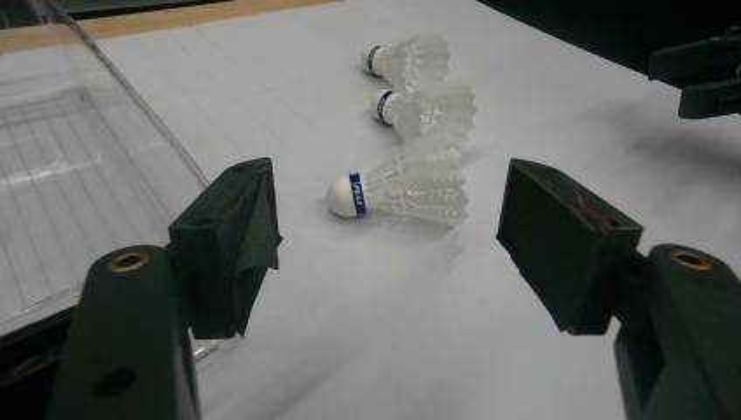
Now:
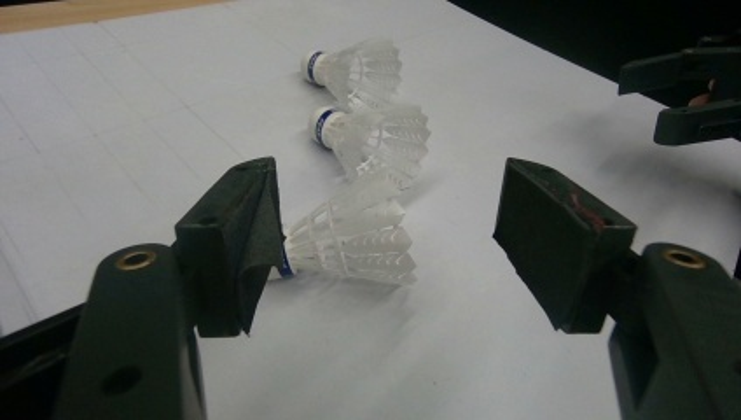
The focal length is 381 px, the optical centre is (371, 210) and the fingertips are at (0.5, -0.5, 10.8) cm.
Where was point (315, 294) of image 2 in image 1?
[382, 231]
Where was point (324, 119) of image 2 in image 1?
[385, 98]
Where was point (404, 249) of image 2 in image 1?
[459, 187]
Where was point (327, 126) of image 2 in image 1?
[388, 104]
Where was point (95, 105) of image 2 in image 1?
[198, 88]
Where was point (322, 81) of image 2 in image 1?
[380, 71]
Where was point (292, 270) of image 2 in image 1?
[366, 208]
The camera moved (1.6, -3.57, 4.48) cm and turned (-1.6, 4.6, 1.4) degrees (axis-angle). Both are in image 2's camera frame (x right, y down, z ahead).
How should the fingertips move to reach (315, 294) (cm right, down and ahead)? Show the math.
In image 1: (382, 231)
Lens distortion: small
Corrected for the turn = (382, 231) rotated by (1.6, -4.6, -1.4) degrees = (352, 220)
Parallax in y = 220 − 294 = -74 px
Pixels from centre = 220 − 210 = 10 px
Depth = (focal length × move down − pixels from centre × move ahead) / parallax = (381 × (-3.57) − 10 × 4.48) / (-74) = (-1360.17 − 44.8) / (-74) = -1404.97 / (-74) = 19.0 cm
Right of the camera = (x − centre x) × depth / focal length = (315 − 371) × 19.0 / 381 = -2.8 cm
Down from the camera = (y − centre y) × depth / focal length = (294 − 210) × 19.0 / 381 = 4.2 cm
From the fingertips = (right, down, depth) − fingertips = (-2.8, 4.2, 19.0) − (0.5, -0.5, 10.8) = (-3.3, 4.7, 8.2) cm
Is that point where the fingertips would close? no
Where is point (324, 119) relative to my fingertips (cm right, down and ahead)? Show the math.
In image 1: (385, 98)
Lens distortion: small
Corrected for the turn = (385, 98) rotated by (1.6, -4.6, -1.4) degrees = (351, 86)
Parallax in y = 86 − 119 = -33 px
Pixels from centre = 86 − 210 = -124 px
Depth = (focal length × move down − pixels from centre × move ahead) / parallax = (381 × (-3.57) − (-124) × 4.48) / (-33) = (-1360.17 − (-555.52)) / (-33) = -804.65 / (-33) = 24.4 cm
Right of the camera = (x − centre x) × depth / focal length = (324 − 371) × 24.4 / 381 = -3.0 cm
Down from the camera = (y − centre y) × depth / focal length = (119 − 210) × 24.4 / 381 = -5.8 cm
From the fingertips = (right, down, depth) − fingertips = (-3.0, -5.8, 24.4) − (0.5, -0.5, 10.8) = (-3.5, -5.3, 13.6) cm
Is that point where the fingertips would close? no
